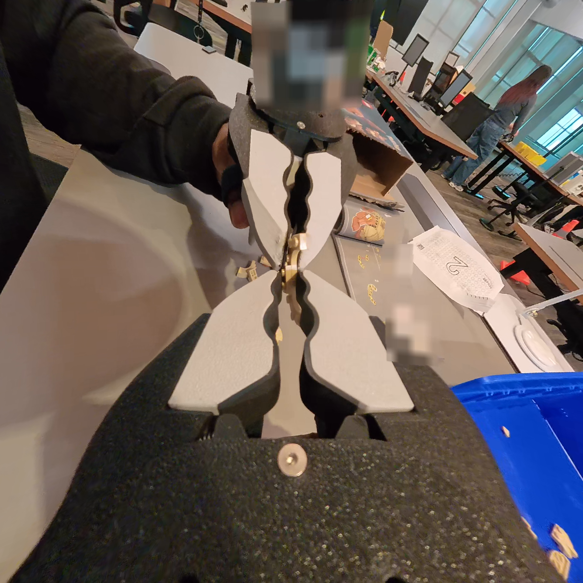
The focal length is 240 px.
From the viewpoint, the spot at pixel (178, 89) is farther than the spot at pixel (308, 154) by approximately 67 millimeters.
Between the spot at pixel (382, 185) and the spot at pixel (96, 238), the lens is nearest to the spot at pixel (96, 238).
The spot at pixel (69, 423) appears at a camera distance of 147 millimeters.
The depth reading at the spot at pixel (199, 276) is 238 millimeters.
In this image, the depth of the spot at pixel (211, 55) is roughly 581 millimeters.
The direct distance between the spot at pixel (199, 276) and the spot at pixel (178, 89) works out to 177 millimeters.
